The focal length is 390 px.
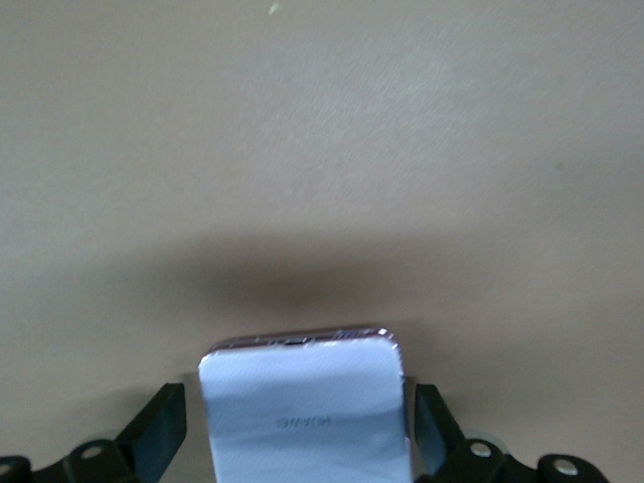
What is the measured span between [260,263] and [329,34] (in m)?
0.087

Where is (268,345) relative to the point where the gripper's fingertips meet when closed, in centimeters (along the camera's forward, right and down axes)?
(-2.3, -1.0, -2.6)

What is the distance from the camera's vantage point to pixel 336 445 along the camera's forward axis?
14.0cm

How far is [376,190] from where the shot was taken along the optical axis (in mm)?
146

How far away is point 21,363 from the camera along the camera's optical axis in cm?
15.2

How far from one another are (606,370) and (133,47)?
0.715 feet

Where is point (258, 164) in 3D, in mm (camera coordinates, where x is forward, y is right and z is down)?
(145, -25, -30)

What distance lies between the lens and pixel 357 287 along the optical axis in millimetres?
150

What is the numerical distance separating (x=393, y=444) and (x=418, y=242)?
0.244 feet

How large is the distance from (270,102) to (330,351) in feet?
0.304

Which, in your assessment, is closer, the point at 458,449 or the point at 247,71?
the point at 458,449

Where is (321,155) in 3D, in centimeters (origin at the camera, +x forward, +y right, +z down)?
(14.5, -0.1, -3.4)

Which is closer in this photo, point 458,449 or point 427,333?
point 458,449

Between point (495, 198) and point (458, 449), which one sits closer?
point (458, 449)

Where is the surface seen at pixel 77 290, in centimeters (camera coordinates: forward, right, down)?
(15.0, -9.6, 1.7)

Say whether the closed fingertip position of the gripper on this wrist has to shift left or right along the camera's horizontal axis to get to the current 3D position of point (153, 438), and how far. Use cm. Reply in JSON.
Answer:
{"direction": "left", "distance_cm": 4.4}

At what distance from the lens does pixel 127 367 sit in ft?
0.502

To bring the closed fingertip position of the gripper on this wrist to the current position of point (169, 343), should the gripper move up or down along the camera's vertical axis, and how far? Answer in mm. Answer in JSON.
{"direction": "up", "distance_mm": 24}

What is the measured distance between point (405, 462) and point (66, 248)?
15.0 cm

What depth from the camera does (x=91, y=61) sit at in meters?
0.140

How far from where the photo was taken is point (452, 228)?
0.485 feet

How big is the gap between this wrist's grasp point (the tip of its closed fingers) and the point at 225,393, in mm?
38

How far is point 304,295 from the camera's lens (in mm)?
151

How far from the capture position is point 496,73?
14.2 centimetres

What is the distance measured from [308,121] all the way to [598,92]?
0.107 meters
